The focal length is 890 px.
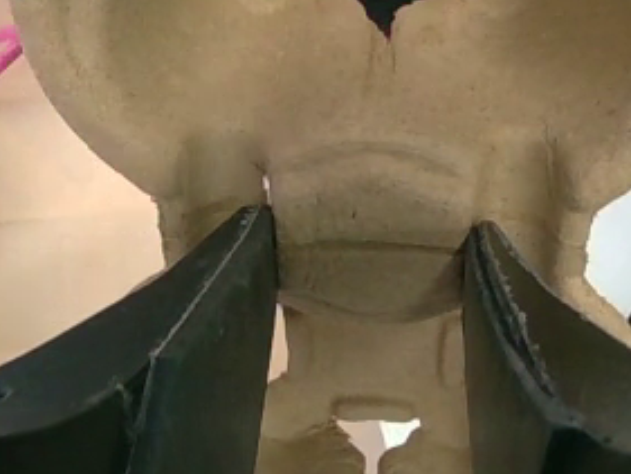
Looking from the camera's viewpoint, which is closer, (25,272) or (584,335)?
(584,335)

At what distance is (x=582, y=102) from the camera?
134 mm

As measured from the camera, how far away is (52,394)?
0.258 feet

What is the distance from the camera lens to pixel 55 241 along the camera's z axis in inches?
20.10

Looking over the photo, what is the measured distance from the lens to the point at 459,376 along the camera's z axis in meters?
0.169

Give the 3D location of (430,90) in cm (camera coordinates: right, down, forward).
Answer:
(1.9, -2.4, 14.2)

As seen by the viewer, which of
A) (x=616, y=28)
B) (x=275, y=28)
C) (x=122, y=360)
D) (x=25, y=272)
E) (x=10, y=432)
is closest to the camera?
(x=10, y=432)

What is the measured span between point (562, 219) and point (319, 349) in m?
0.054

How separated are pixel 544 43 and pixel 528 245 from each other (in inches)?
1.31

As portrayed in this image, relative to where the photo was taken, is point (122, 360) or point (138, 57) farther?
point (138, 57)

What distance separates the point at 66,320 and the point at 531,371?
45.3 centimetres

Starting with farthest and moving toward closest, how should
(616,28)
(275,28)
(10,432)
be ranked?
(275,28) > (616,28) > (10,432)

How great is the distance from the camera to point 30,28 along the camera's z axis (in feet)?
0.418

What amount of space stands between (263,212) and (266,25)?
0.105ft

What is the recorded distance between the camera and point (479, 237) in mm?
129

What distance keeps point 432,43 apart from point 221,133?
1.48 inches

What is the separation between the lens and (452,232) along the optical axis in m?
0.142

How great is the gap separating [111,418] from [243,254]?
0.180 feet

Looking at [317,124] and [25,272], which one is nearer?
[317,124]

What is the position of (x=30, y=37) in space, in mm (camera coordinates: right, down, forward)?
(-41, -29, 128)

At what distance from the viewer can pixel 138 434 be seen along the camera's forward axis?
0.250 ft

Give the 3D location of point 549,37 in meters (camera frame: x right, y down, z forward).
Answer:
(0.038, -0.032, 0.138)

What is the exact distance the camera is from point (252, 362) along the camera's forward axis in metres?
0.126
